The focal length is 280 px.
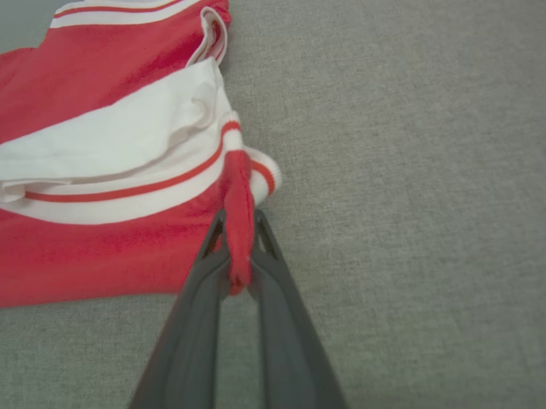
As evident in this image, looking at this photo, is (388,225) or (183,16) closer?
(388,225)

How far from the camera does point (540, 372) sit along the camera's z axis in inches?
4.36

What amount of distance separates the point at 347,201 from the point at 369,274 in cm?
3.5

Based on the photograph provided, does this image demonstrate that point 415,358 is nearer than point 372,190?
Yes

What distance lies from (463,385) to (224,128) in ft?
0.462

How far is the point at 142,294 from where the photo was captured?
12.7 centimetres

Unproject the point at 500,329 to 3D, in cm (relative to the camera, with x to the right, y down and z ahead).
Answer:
(9.0, 5.0, 11.6)

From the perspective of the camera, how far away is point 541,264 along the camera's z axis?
0.406 ft

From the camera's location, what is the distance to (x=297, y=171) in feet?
0.473

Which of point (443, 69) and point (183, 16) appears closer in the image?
point (443, 69)

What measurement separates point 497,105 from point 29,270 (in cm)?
25.9

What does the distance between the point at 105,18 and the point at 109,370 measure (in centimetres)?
24.0

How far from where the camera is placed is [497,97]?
6.12 inches

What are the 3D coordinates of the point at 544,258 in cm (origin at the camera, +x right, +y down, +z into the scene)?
(11.4, 2.3, 12.5)

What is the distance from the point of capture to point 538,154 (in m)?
0.142

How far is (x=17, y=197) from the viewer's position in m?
0.122

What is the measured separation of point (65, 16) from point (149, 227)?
0.209m

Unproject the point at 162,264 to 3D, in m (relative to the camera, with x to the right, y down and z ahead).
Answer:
(-0.051, 0.028, 0.123)

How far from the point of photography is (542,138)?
14.5 centimetres

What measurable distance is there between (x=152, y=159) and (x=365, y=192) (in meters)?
0.102

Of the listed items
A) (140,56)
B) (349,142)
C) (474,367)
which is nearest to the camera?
(474,367)

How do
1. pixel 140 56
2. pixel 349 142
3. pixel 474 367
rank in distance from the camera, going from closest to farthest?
1. pixel 474 367
2. pixel 349 142
3. pixel 140 56

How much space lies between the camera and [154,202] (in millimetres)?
128
